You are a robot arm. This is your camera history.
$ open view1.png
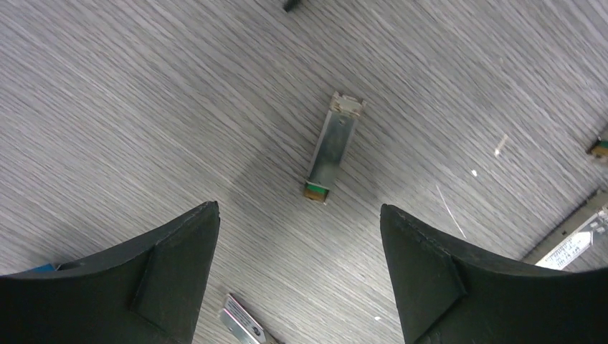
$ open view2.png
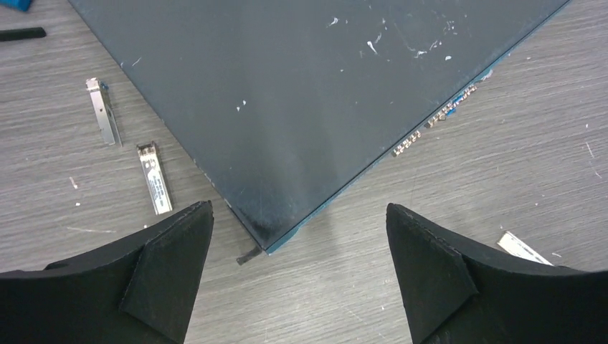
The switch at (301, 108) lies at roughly 23.3 centimetres from the camera.
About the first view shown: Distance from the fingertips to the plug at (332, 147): 3.5 centimetres.
